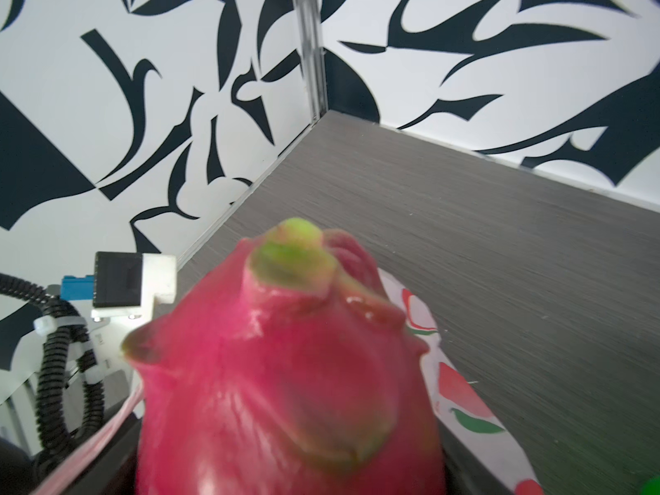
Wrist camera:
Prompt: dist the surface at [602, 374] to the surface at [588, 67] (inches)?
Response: Roughly 13.7 inches

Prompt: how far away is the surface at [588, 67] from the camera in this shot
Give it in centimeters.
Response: Roughly 40.7 centimeters

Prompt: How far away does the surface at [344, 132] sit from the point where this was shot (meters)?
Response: Roughly 0.588 meters

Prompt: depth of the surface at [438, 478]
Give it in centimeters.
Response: Roughly 7.0 centimeters

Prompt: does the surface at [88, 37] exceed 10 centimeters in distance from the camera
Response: Yes

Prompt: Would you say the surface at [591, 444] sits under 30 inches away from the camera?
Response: Yes

